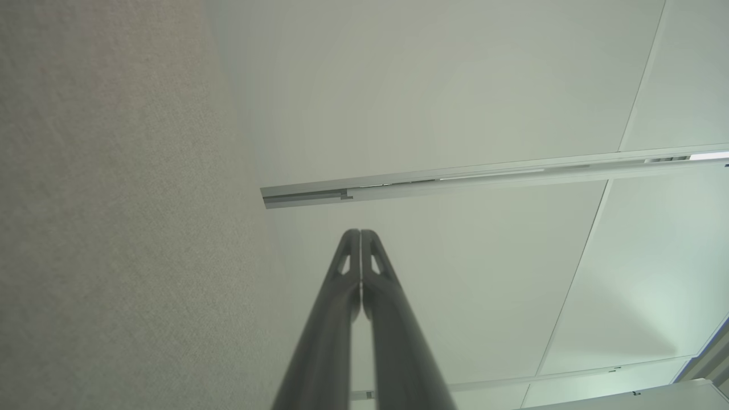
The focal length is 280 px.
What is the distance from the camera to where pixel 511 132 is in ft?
2.05

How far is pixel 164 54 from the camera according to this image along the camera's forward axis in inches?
8.48

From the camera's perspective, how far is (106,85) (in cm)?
15.9

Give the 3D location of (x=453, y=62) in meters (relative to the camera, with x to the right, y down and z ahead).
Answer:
(0.176, -0.312, 0.553)

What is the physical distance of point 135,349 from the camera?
0.542 ft

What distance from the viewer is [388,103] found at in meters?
0.58

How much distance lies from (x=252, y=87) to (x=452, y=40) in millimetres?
414

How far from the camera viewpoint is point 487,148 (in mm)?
639

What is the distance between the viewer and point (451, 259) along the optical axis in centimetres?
78.9

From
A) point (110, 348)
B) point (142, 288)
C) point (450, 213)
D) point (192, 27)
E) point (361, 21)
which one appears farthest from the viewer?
point (450, 213)

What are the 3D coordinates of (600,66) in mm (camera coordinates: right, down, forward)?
(497, -319, 564)

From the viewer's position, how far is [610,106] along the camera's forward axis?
602 mm

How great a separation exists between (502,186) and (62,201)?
0.75 meters

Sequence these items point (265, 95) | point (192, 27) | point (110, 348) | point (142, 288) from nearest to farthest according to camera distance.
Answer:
point (110, 348) < point (142, 288) < point (192, 27) < point (265, 95)

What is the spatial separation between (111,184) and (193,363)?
145mm

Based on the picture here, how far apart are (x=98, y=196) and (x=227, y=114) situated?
0.661ft

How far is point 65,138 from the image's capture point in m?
0.13

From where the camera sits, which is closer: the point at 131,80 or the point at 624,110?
the point at 131,80

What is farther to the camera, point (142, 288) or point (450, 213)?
point (450, 213)

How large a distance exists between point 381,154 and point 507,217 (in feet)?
1.27

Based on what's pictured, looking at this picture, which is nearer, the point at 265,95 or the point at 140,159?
the point at 140,159

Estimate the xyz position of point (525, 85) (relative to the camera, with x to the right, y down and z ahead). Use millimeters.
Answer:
(338, -279, 577)

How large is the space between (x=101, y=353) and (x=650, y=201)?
1107 mm
